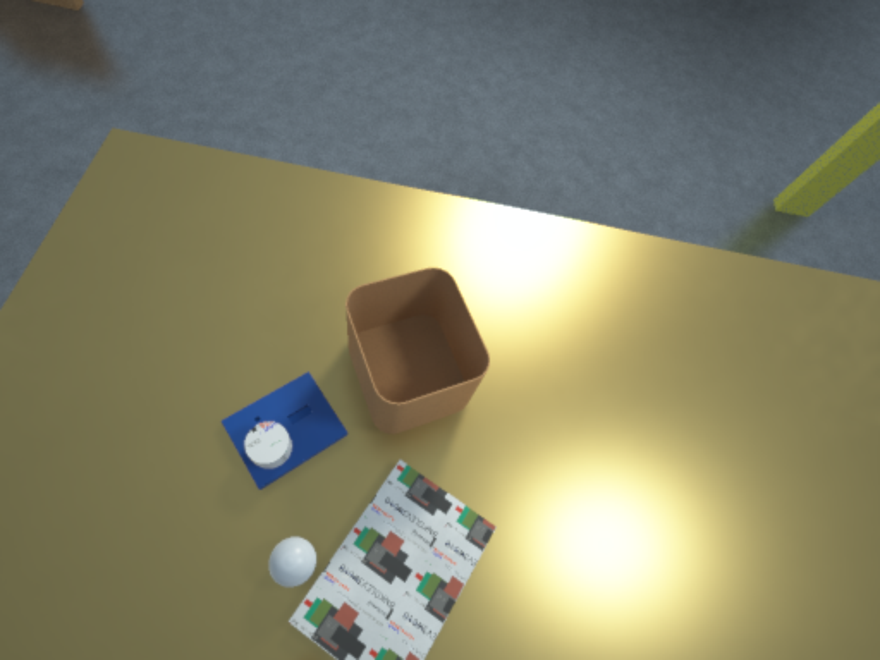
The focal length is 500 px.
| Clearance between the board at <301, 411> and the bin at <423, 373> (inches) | 1.2 |
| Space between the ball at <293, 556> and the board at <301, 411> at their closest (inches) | 2.3 |
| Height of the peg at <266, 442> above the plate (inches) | 1.0 |
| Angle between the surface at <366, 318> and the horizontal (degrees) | 90 |
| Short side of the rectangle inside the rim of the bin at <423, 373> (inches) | 4.6 |
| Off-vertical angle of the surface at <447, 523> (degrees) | 90 |
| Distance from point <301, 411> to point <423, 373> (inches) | 5.7 |
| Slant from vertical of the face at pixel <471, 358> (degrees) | 0 |
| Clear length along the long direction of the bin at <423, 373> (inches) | 5.1 |
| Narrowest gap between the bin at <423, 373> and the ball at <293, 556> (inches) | 5.2 |
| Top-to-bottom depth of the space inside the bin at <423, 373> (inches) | 4.2 |
